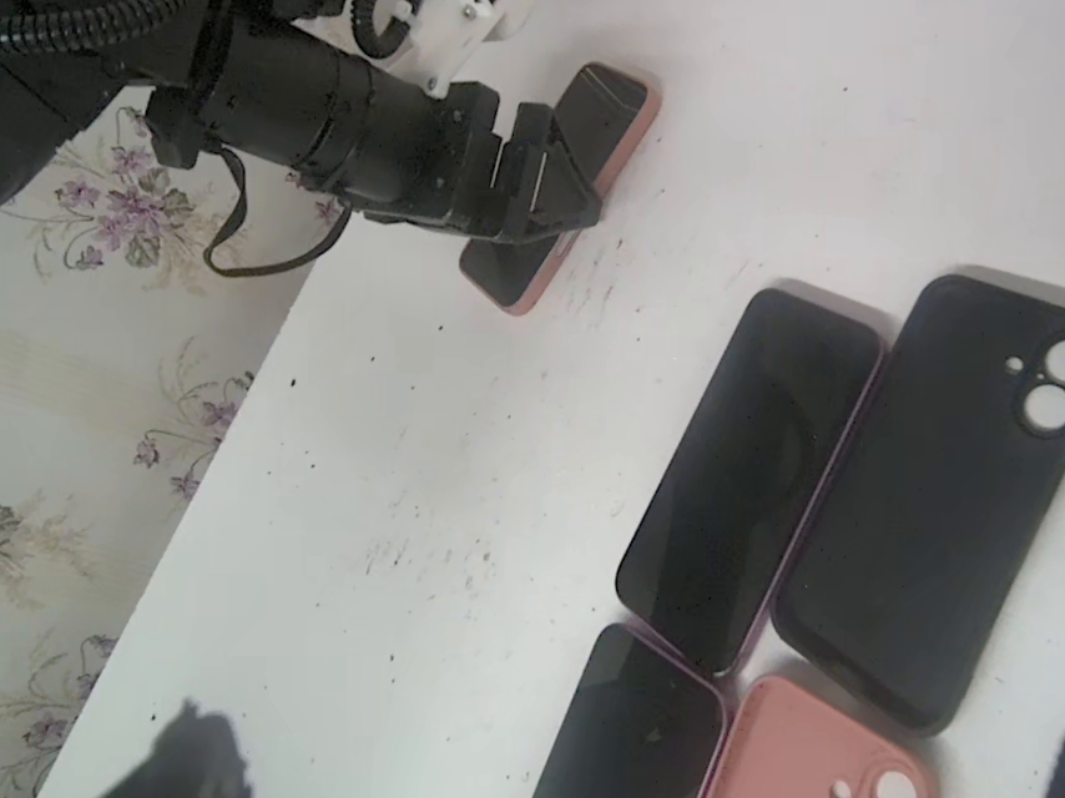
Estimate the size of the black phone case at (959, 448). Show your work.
Real size ≈ 15.1 cm
Endpoints: (850, 688), (1029, 296)
Size in the image = √((1029 - 850)² + (688 - 296)²) = 431 px
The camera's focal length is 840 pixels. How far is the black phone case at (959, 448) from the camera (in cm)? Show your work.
Distance = focal length · real size / size in the image = 840 · 15.1 / 431 = 29.4 cm
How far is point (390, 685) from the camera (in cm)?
43.0
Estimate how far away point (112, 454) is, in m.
0.619
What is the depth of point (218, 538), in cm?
56.8
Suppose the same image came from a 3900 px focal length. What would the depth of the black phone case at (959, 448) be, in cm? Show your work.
Distance = focal length · real size / size in the image = 3900 · 15.1 / 431 = 136.6 cm
